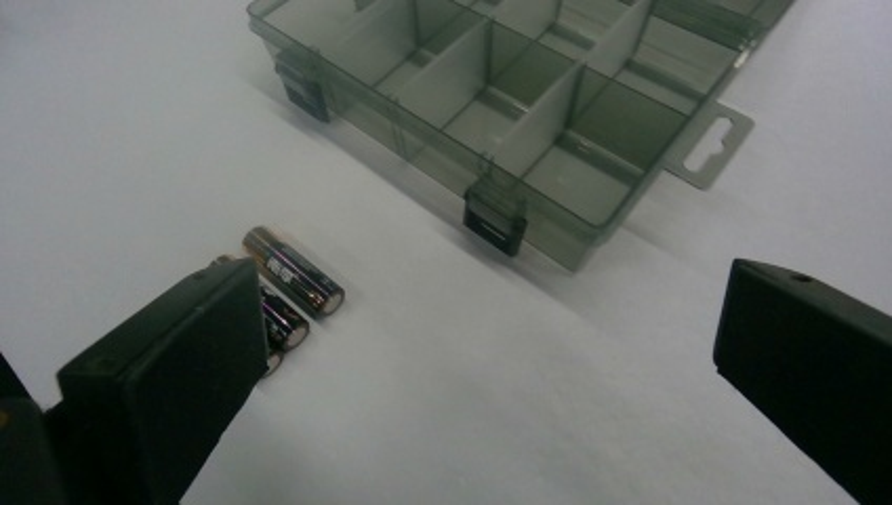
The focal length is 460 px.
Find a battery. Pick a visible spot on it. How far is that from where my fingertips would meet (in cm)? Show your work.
Where the fingertips would meet: pixel (481, 287), depth ≈ 11.2 cm
Battery: pixel (306, 285), depth ≈ 18.2 cm
Ahead = object depth - fingertip depth = 18.2 - 11.2 = 7.0 cm
Right of the fingertips ≈ -6.4 cm
Down from the fingertips ≈ 0.4 cm
Straight-line distance = sqrt(ahead^2 + right^2 + down^2) = sqrt(7.0^2 + (-6.4)^2 + 0.4^2) = 9.5 cm
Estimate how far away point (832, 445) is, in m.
0.071
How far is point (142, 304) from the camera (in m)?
0.195
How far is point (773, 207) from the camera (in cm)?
19.9
